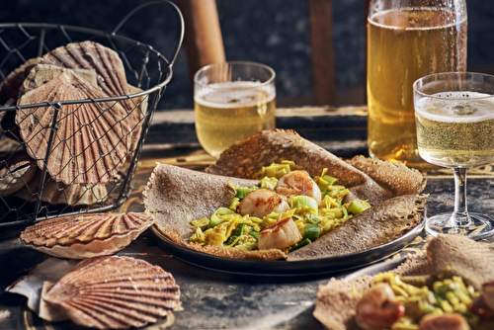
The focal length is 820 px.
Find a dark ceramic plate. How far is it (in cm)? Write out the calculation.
Location: (284, 264)
Edges: (159, 244), (418, 234)
Apparent size = √((418 - 159)² + (244 - 234)²) = 259 px
Physical size ≈ 21.6 cm
Depth = focal length × physical size / apparent size = 820 × 21.6 / 259 = 68.4 cm
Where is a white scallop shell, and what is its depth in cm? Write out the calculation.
Location: (86, 234)
Edges: (22, 241), (152, 222)
Apparent size = √((152 - 22)² + (241 - 222)²) = 131 px
Physical size ≈ 11.1 cm
Depth = focal length × physical size / apparent size = 820 × 11.1 / 131 = 69.5 cm
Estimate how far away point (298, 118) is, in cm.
99.8
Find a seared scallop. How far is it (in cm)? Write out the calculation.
Location: (262, 204)
Edges: (238, 206), (287, 203)
Apparent size = √((287 - 238)² + (206 - 203)²) = 49 px
Physical size ≈ 4.4 cm
Depth = focal length × physical size / apparent size = 820 × 4.4 / 49 = 73.6 cm
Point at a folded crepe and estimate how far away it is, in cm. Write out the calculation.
Location: (280, 145)
Edges: (145, 191), (424, 199)
Apparent size = √((424 - 145)² + (199 - 191)²) = 279 px
Physical size ≈ 26.8 cm
Depth = focal length × physical size / apparent size = 820 × 26.8 / 279 = 78.8 cm
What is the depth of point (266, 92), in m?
0.897
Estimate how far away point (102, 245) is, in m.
0.687
